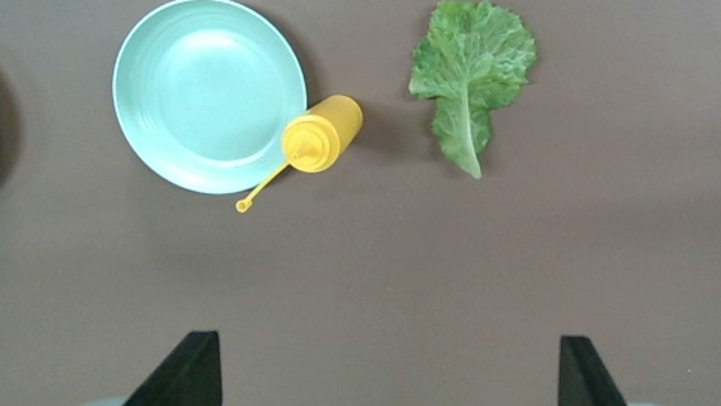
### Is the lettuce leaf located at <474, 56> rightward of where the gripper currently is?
Yes

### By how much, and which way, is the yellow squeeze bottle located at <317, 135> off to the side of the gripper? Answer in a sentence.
To line the gripper up with the yellow squeeze bottle located at <317, 135>, it needs to move 3.0 in left.

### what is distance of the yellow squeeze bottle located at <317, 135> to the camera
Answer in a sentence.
The distance between the camera and the yellow squeeze bottle located at <317, 135> comes out to 17.9 in.

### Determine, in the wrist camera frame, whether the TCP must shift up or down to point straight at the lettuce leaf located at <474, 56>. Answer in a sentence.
In the wrist camera image, pointing straight at the lettuce leaf located at <474, 56> requires the gripper to move up.

